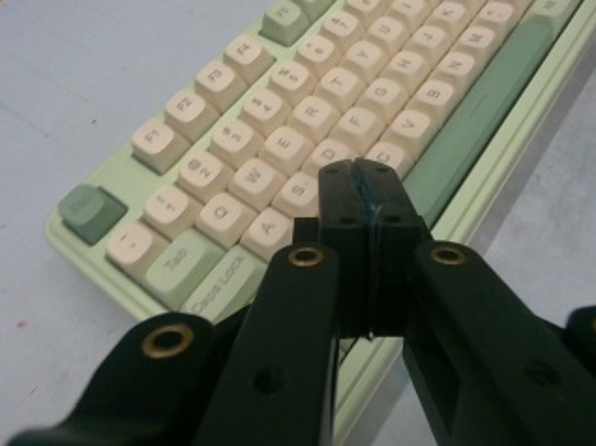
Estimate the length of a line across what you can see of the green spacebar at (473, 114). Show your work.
Physical size ≈ 1.8 cm
Endpoints: (459, 104), (496, 130)
Size in the image = √((496 - 459)² + (130 - 104)²) = 45 px
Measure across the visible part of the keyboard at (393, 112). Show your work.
Physical size ≈ 23.9 cm
Endpoints: (47, 224), (582, 51)
Size in the image = √((582 - 47)² + (224 - 51)²) = 562 px
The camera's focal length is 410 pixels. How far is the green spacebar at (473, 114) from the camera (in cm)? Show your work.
Distance = focal length · physical size / size in the image = 410 · 1.8 / 45 = 16.4 cm
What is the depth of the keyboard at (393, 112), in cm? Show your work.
Distance = focal length · physical size / size in the image = 410 · 23.9 / 562 = 17.4 cm
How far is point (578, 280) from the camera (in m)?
0.153
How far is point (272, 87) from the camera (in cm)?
17.6
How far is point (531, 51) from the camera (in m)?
0.172
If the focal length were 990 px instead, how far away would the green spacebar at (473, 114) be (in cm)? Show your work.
Distance = focal length · physical size / size in the image = 990 · 1.8 / 45 = 39.6 cm
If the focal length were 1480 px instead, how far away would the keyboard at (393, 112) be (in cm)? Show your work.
Distance = focal length · physical size / size in the image = 1480 · 23.9 / 562 = 62.9 cm
